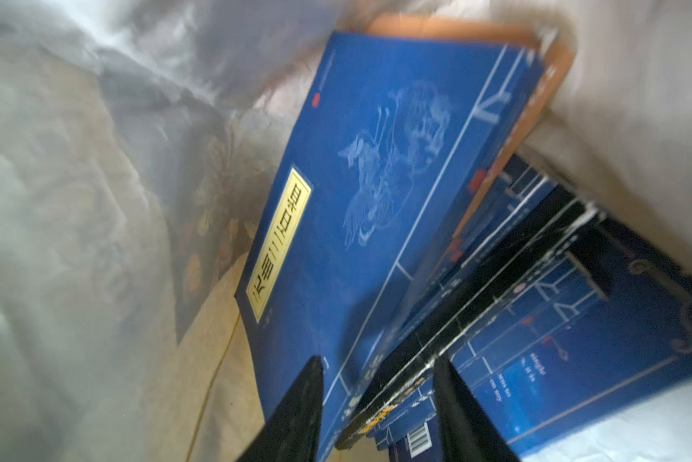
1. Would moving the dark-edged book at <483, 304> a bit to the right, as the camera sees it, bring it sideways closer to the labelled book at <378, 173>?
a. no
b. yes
a
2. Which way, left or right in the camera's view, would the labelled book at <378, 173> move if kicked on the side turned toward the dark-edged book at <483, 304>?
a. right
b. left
b
